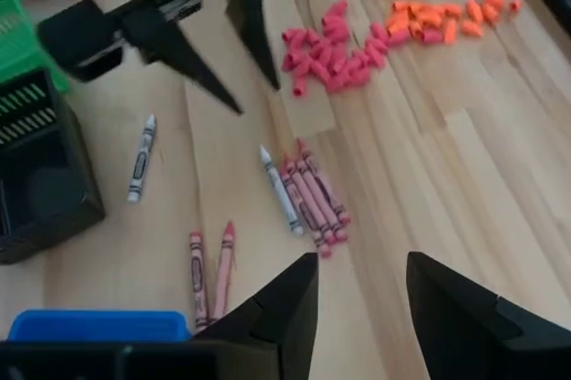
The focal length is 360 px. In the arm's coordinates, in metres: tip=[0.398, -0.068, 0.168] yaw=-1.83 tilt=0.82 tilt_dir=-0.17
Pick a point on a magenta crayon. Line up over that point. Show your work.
Magenta crayon: at (306, 154)
Where the gripper would land: (366, 332)
Offset right in the picture ≈ -0.048 m
Offset up in the picture ≈ 0.152 m
Picture right, in the arm's axes = (cos(yaw), sin(yaw)) = (cos(-1.83), sin(-1.83)) = (-0.256, -0.967)
Picture up, in the arm's axes = (-sin(yaw), cos(yaw)) = (0.967, -0.256)
Move = offset right · picture right + offset up · picture up = -0.048 · (-0.256, -0.967) + 0.152 · (0.967, -0.256) = (0.159, 0.008) m
New position = tip + move = (0.398, -0.068) + (0.159, 0.008) = (0.557, -0.060) m
Length of the move = √(0.159² + 0.008²) = 0.159 m
Lined up before the move (within 0.02 m)? 0.159 ≥ 0.02, so no
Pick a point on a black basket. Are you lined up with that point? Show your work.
Black basket: at (40, 205)
Where the gripper would land: (366, 332)
Offset right in the picture ≈ -0.290 m
Offset up in the picture ≈ 0.109 m
Picture right, in the arm's axes = (cos(yaw), sin(yaw)) = (cos(-1.83), sin(-1.83)) = (-0.256, -0.967)
Picture up, in the arm's axes = (-sin(yaw), cos(yaw)) = (0.967, -0.256)
Move = offset right · picture right + offset up · picture up = -0.290 · (-0.256, -0.967) + 0.109 · (0.967, -0.256) = (0.180, 0.253) m
New position = tip + move = (0.398, -0.068) + (0.180, 0.253) = (0.578, 0.185) m
Length of the move = √(0.180² + 0.253²) = 0.310 m
Lined up (within 0.02 m)? 0.310 ≥ 0.02, so no
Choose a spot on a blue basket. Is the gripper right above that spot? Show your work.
Blue basket: at (40, 324)
Where the gripper would land: (366, 332)
Offset right in the picture ≈ -0.211 m
Offset up in the picture ≈ 0.000 m
Picture right, in the arm's axes = (cos(yaw), sin(yaw)) = (cos(-1.83), sin(-1.83)) = (-0.256, -0.967)
Picture up, in the arm's axes = (-sin(yaw), cos(yaw)) = (0.967, -0.256)
Move = offset right · picture right + offset up · picture up = -0.211 · (-0.256, -0.967) + 0.000 · (0.967, -0.256) = (0.054, 0.204) m
New position = tip + move = (0.398, -0.068) + (0.054, 0.204) = (0.452, 0.136) m
Length of the move = √(0.054² + 0.204²) = 0.211 m
Lined up (within 0.02 m)? 0.211 ≥ 0.02, so no
